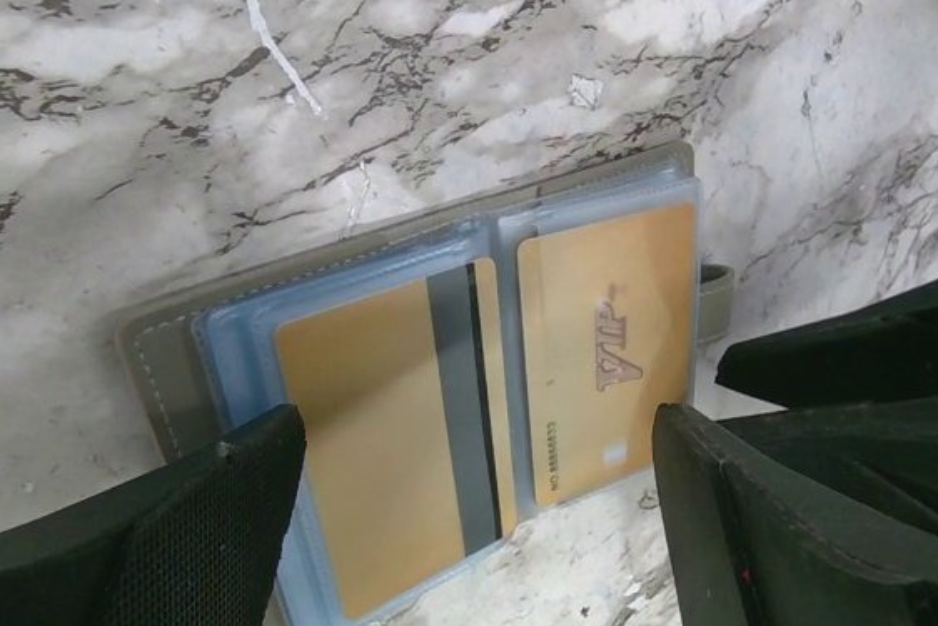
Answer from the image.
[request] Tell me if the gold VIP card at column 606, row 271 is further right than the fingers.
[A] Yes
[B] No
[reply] [A]
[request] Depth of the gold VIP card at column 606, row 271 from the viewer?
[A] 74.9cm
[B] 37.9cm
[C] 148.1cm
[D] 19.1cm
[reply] [D]
